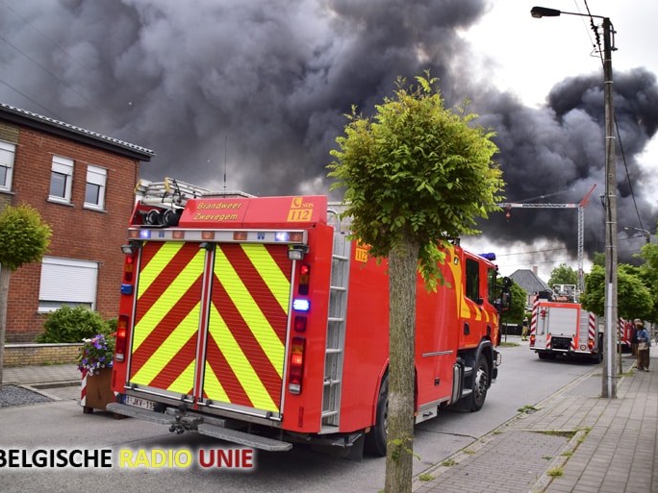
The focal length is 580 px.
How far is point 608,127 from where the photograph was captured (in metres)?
13.0

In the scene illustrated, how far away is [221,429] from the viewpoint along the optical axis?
552 cm

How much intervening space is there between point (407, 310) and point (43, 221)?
14720mm

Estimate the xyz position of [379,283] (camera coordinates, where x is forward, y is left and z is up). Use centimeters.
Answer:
(635, -56, -40)

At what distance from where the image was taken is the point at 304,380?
529 centimetres

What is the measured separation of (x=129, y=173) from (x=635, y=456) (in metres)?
16.5

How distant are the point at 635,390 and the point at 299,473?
11498mm

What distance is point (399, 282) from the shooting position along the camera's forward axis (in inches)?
169

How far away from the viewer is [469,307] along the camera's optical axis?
9.33 meters

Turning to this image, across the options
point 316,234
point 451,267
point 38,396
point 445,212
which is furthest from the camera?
point 38,396

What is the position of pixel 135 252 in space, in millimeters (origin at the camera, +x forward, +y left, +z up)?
(6679, 2226, -66)

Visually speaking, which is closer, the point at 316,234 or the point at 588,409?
the point at 316,234

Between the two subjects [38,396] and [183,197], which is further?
[38,396]

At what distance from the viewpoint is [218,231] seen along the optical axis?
234 inches

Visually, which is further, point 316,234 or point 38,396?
point 38,396

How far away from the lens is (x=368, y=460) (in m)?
6.73

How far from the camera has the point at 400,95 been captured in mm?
4254

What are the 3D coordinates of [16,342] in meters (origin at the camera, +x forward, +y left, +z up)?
(15.56, 8.33, -2.57)

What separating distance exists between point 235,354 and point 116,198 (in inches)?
560

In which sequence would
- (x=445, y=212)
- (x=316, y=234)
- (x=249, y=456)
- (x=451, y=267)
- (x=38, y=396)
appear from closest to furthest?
(x=445, y=212)
(x=316, y=234)
(x=249, y=456)
(x=451, y=267)
(x=38, y=396)

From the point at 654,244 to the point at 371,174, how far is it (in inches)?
756

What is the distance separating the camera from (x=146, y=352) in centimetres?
639

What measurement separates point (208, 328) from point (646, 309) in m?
18.4
